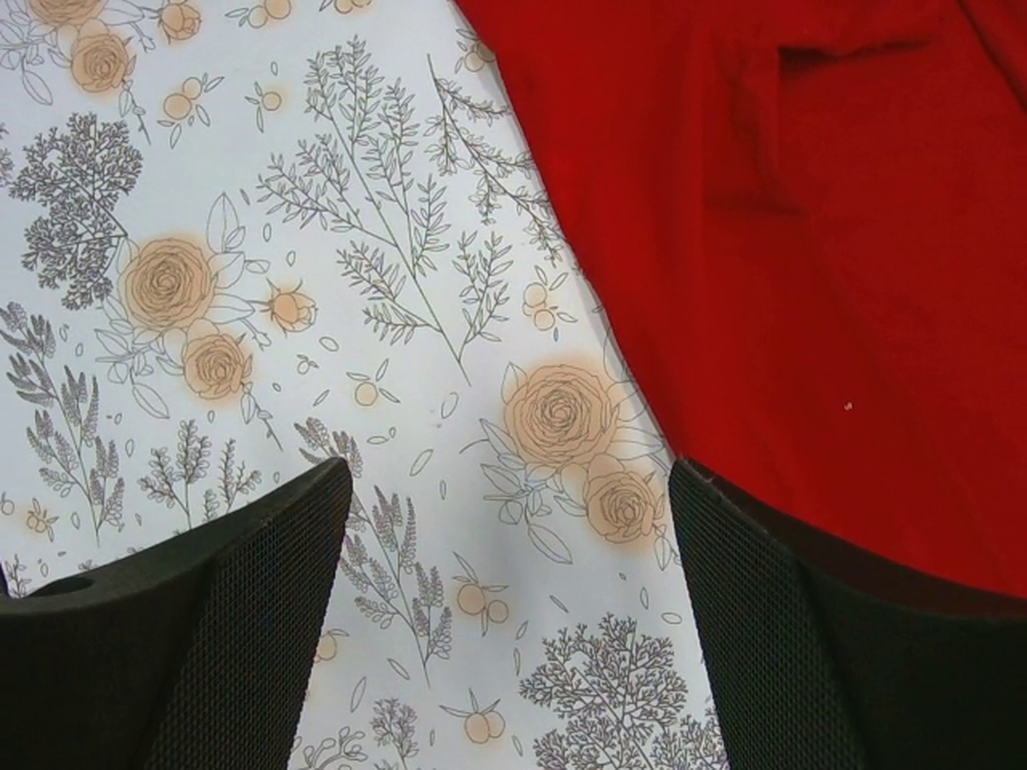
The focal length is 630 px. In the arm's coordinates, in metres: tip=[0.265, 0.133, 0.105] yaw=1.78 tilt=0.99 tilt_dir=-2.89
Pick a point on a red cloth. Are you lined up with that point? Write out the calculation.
Red cloth: pixel (787, 180)
Spot straight below the gripper: (528, 471)
Offset right in the picture: about 0.100 m
Offset up in the picture: about 0.110 m
Picture right, in the arm's axes = (cos(yaw), sin(yaw)) = (cos(1.78), sin(1.78)) = (-0.208, 0.978)
Picture up, in the arm's axes = (-sin(yaw), cos(yaw)) = (-0.978, -0.208)
Move = offset right * picture right + offset up * picture up = 0.100 * (-0.208, 0.978) + 0.110 * (-0.978, -0.208) = (-0.128, 0.075) m
New position = tip + move = (0.265, 0.133) + (-0.128, 0.075) = (0.137, 0.208) m
Length of the move = sqrt((-0.128)^2 + 0.075^2) = 0.148 m
Lined up (within 0.02 m)? 0.148 >= 0.02, so no
